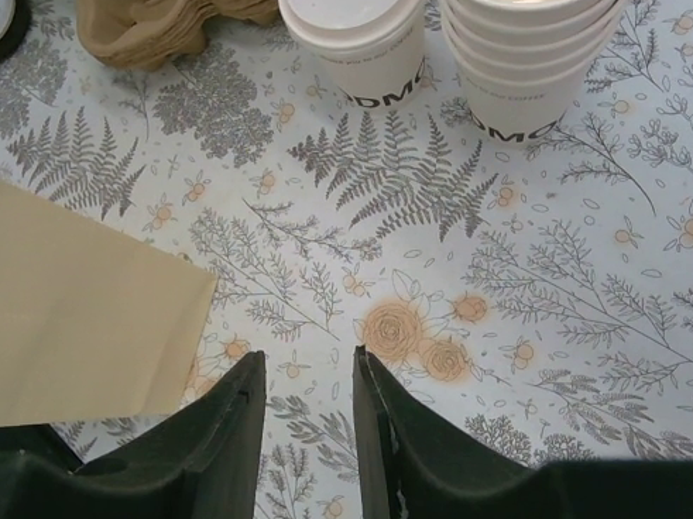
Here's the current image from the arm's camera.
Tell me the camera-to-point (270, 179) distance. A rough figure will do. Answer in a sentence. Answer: Point (270, 179) appears at a camera distance of 44 centimetres.
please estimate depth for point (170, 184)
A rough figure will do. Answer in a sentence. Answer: Relative to the camera, point (170, 184) sits at a depth of 46 centimetres.
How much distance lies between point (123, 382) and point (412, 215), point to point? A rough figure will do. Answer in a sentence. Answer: Measured point to point, point (123, 382) and point (412, 215) are 23 centimetres apart.
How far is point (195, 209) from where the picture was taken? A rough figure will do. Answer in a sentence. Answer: The estimated depth of point (195, 209) from the camera is 45 centimetres.
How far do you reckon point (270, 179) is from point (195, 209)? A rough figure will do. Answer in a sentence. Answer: A straight line from point (270, 179) to point (195, 209) would be 7 centimetres long.
